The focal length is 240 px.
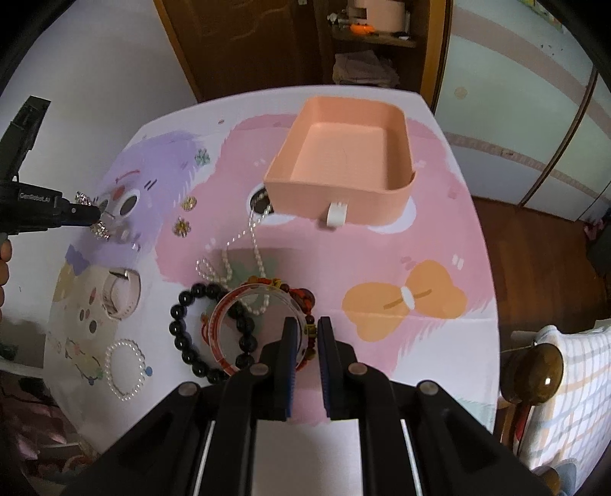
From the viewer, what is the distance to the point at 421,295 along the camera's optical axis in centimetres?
18.2

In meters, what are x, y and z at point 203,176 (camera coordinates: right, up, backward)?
(-0.137, 0.116, -0.277)

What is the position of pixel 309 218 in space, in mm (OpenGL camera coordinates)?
(3, 43, -226)

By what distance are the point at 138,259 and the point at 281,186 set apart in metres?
0.20

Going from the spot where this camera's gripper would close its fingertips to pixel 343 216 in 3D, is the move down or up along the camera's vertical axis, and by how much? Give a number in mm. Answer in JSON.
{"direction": "up", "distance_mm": 75}

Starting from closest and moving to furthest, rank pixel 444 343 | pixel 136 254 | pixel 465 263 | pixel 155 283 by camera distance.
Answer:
1. pixel 444 343
2. pixel 465 263
3. pixel 155 283
4. pixel 136 254

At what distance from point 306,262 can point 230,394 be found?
0.501 ft

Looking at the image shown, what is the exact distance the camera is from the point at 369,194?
0.18 m

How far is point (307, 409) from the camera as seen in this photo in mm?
155

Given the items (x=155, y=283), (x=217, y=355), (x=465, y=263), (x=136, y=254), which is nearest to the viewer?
(x=217, y=355)

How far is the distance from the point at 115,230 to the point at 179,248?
157mm

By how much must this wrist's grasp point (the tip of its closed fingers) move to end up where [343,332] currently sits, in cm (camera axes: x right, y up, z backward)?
(2.9, -1.9, -4.9)

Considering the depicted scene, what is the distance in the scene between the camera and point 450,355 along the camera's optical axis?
15.7 centimetres

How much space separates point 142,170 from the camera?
318 mm

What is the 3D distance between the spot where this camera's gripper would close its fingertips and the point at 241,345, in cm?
7.3

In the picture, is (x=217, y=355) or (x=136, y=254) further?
(x=136, y=254)

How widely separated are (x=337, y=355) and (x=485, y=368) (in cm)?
16.6

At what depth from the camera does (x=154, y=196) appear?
0.915ft

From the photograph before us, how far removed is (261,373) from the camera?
76 mm

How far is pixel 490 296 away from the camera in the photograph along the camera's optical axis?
17.0cm

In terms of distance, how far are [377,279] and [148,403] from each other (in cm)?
25.4

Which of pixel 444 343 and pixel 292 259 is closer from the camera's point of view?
pixel 444 343

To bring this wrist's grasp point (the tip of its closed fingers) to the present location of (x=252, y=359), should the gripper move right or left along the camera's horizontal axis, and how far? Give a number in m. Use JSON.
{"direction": "left", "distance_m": 0.043}

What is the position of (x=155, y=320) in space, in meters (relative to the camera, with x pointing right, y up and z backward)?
(-0.155, -0.059, -0.200)

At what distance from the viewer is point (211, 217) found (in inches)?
9.57

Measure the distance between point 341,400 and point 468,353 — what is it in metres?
0.16

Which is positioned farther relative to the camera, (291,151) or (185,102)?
(185,102)
